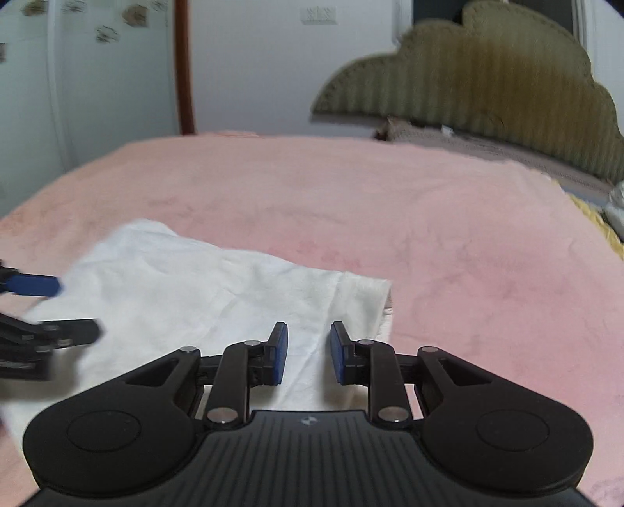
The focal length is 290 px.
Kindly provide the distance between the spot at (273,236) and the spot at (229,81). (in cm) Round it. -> Approximately 147 centimetres
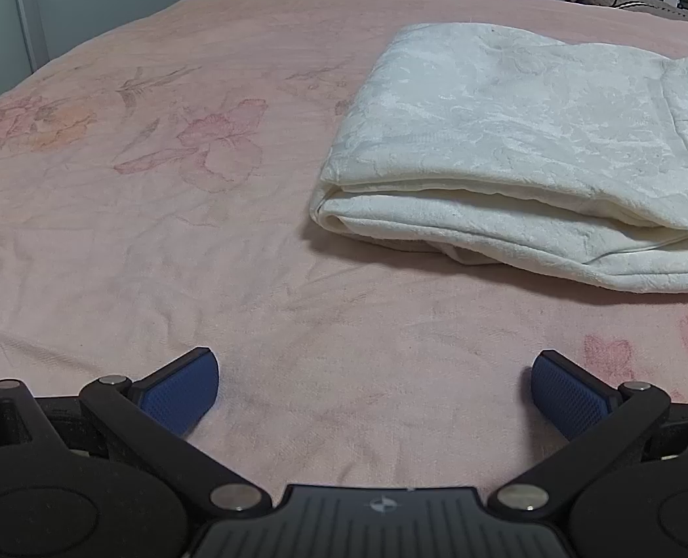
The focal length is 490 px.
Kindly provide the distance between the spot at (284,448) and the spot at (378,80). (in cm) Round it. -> Approximately 19 centimetres
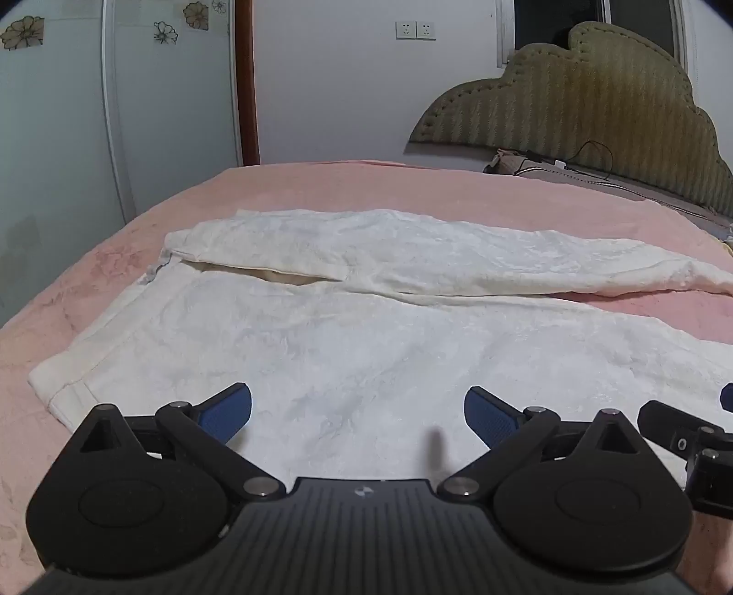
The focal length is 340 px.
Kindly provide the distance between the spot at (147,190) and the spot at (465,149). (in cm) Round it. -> Approximately 126 centimetres
